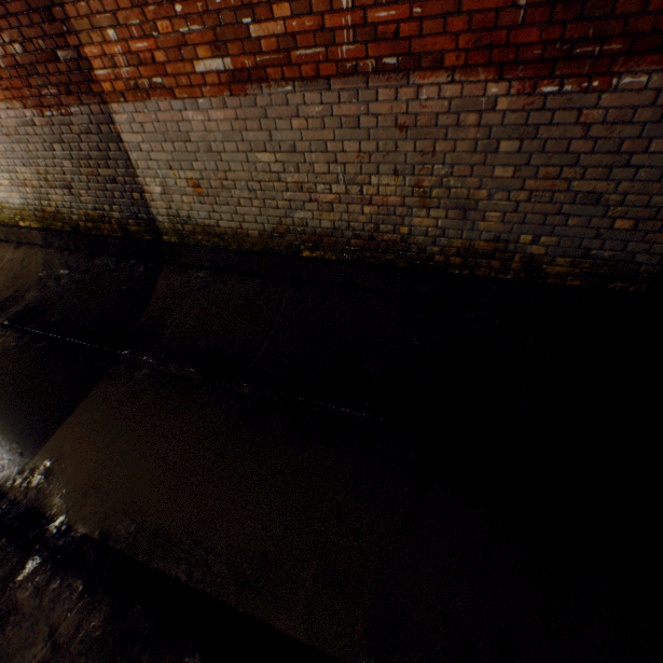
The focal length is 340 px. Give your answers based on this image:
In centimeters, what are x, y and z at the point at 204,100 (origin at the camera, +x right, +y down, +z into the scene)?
(-117, -213, 317)

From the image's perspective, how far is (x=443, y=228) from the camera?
316 centimetres

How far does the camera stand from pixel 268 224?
384 cm

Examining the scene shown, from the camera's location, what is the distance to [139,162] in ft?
12.8

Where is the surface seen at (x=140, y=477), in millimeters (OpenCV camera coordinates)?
(-1567, 1195, 2875)

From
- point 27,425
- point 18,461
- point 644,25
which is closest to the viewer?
point 644,25

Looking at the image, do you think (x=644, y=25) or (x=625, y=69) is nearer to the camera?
(x=644, y=25)

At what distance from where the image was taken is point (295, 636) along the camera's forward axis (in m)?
2.03

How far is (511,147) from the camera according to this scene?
257 cm

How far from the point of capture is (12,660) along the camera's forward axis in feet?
6.41

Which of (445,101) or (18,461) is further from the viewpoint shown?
(18,461)

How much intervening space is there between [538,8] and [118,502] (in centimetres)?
445

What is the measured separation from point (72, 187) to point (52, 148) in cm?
47

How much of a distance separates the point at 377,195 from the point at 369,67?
965 millimetres

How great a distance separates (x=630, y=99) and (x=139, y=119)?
418 cm

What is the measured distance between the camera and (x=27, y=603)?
2166 mm

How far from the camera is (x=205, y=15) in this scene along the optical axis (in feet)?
8.81

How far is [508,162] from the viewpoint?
2.64 m

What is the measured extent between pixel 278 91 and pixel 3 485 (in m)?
4.04

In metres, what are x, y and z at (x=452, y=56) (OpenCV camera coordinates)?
(0.83, -1.89, 2.34)

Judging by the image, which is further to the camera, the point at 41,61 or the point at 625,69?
the point at 41,61

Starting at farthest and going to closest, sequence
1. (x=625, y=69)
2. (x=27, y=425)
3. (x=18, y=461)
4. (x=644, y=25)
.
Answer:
(x=27, y=425), (x=18, y=461), (x=625, y=69), (x=644, y=25)

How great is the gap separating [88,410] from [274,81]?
3.51m
